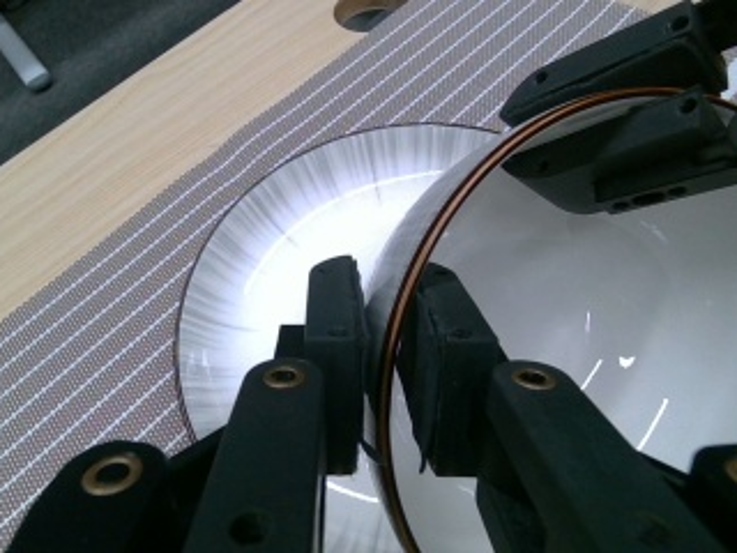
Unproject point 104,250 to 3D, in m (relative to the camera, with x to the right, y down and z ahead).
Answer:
(-0.137, -0.014, 0.250)

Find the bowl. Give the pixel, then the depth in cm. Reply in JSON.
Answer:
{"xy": [655, 335], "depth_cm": 13.2}

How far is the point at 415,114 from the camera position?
0.903 ft

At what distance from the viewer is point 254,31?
327mm

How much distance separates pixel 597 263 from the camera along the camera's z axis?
12.8 centimetres

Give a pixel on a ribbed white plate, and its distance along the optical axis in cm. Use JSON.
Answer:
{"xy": [309, 217], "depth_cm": 23.1}

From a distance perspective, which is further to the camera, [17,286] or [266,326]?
[17,286]

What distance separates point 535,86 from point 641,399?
0.087 metres

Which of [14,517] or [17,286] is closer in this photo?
[14,517]

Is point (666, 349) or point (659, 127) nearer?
point (659, 127)

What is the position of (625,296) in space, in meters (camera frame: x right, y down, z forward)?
(0.064, 0.005, 0.130)

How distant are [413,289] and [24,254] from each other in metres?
0.260

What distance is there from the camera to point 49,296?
0.787 ft

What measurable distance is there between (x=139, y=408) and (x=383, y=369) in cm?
17.1

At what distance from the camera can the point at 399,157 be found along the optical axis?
0.233 metres

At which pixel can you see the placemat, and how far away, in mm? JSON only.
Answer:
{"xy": [79, 335], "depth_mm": 227}

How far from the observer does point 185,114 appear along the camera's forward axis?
295mm

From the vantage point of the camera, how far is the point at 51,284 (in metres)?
0.243

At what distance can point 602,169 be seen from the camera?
0.105 meters

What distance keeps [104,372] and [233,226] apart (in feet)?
0.290
